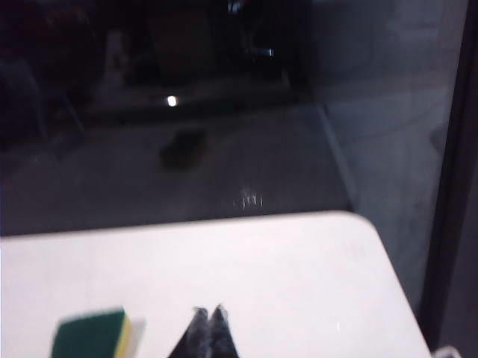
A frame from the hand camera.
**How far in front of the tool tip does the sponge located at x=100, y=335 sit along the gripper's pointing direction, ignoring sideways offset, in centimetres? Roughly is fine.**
14 centimetres

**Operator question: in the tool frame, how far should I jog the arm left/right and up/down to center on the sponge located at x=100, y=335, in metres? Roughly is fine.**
0.13 metres left, 0.22 metres down

